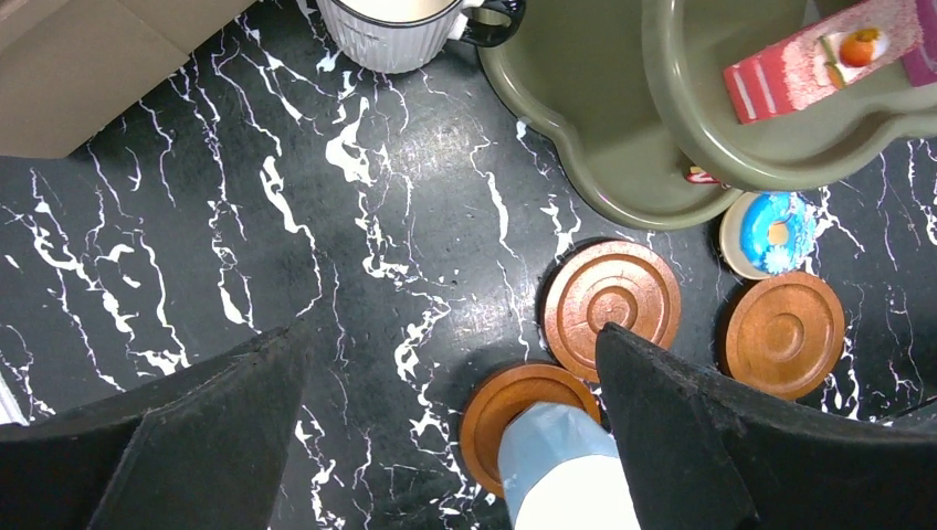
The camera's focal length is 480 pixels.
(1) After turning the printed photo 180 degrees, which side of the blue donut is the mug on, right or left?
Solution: right
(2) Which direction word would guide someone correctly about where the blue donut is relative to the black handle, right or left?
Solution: right
